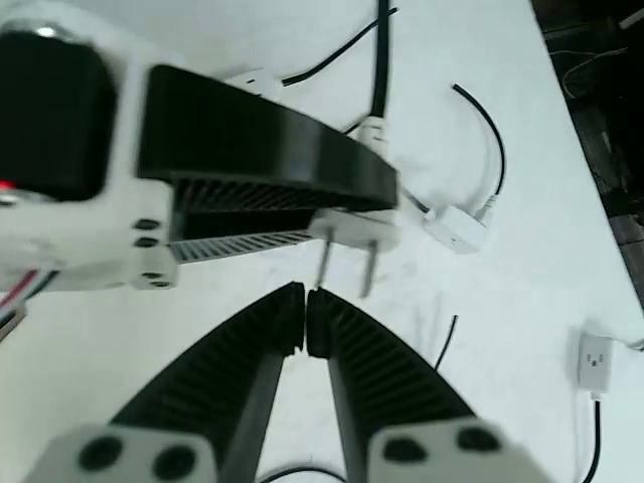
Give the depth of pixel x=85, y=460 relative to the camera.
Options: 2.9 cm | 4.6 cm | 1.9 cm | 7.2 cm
7.2 cm
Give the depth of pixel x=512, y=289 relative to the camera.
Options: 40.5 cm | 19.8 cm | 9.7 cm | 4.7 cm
40.5 cm
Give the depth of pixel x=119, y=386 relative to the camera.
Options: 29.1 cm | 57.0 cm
29.1 cm
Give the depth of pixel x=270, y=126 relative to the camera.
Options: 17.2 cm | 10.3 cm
10.3 cm
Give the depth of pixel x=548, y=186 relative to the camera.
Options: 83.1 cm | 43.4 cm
43.4 cm
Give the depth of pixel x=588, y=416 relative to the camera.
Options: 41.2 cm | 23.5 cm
41.2 cm
